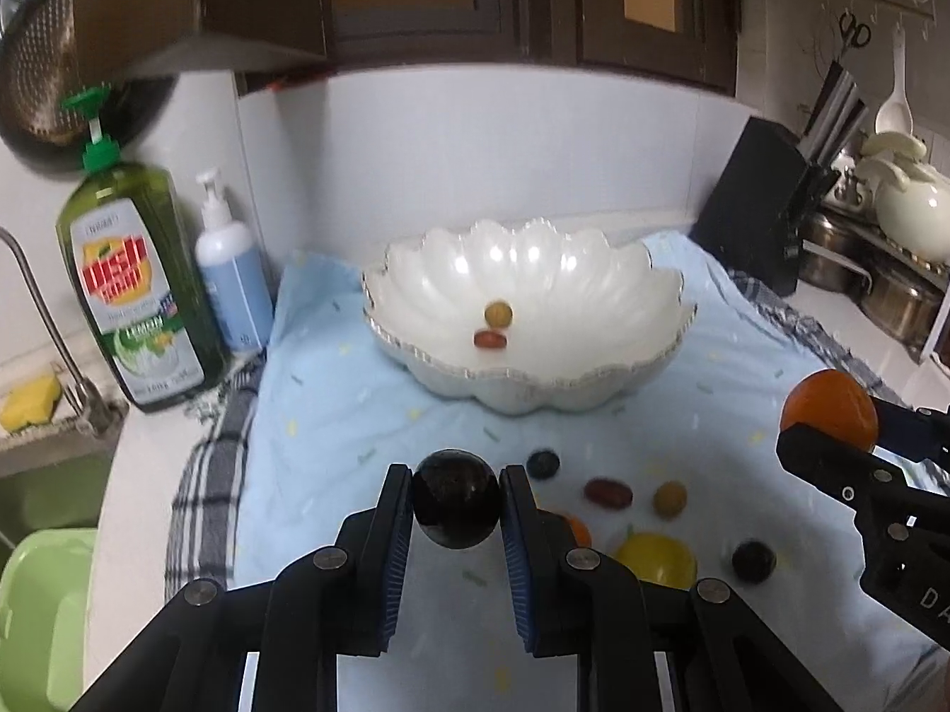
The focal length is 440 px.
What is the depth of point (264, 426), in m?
0.313
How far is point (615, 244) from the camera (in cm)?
54.2
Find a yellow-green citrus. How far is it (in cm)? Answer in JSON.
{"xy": [656, 558], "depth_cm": 18.1}
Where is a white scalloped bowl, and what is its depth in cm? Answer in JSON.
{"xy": [645, 304], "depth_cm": 38.0}
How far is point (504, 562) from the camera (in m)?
0.229
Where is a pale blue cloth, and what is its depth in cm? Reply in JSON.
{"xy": [334, 424], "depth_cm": 32.0}
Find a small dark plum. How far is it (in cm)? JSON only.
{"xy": [455, 498], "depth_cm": 10.9}
